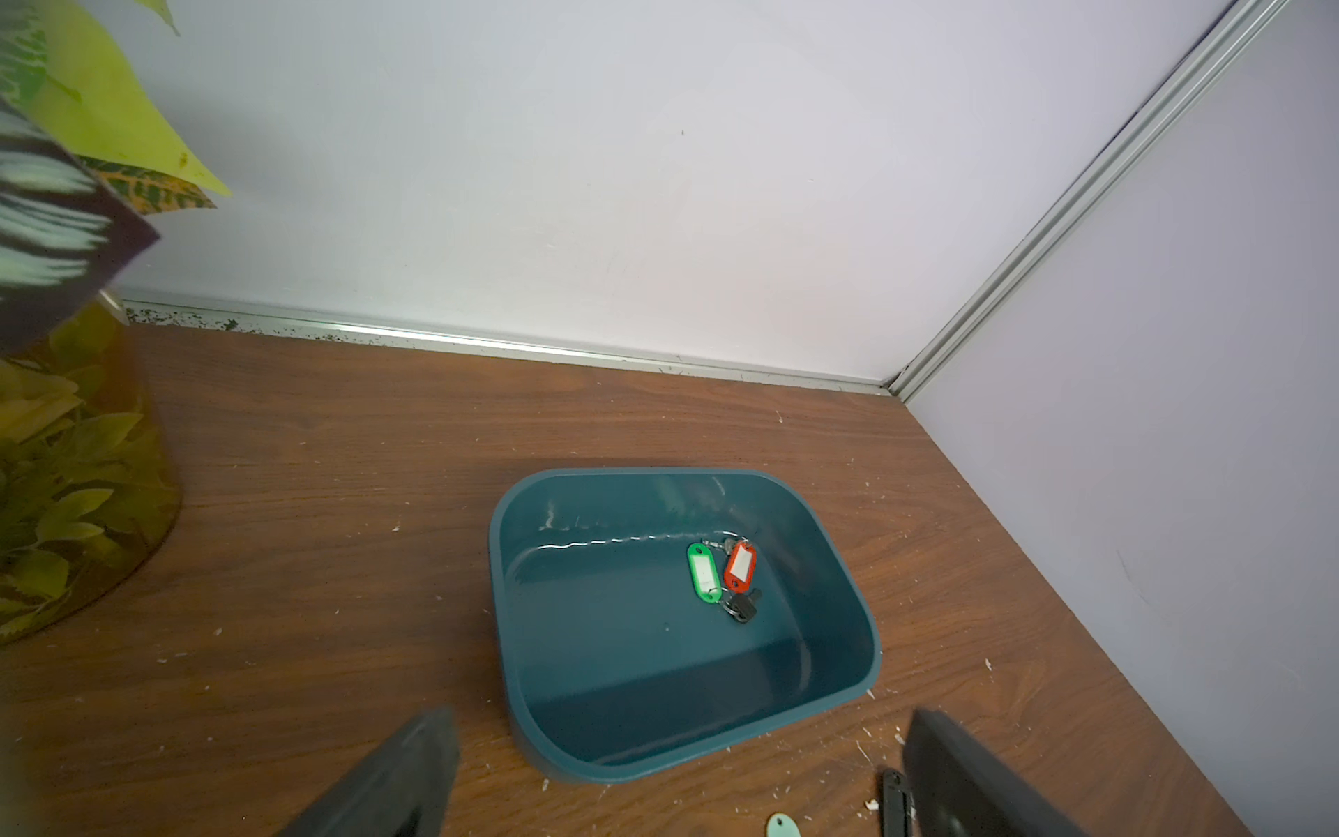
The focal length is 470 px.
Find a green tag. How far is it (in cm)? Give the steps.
Position in the image: (703, 572)
Endpoints: (695, 543), (712, 603)
Size in the image = √((712 - 695)² + (603 - 543)²) = 62 px
True size ≈ 4.8 cm
Distance from the camera = focal length · true size / size in the image = 470 · 4.8 / 62 = 36.4 cm
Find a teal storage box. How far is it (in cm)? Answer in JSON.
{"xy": [653, 731], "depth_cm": 28.6}
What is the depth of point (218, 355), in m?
0.330
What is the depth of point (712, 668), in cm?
32.8
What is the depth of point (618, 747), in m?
0.273
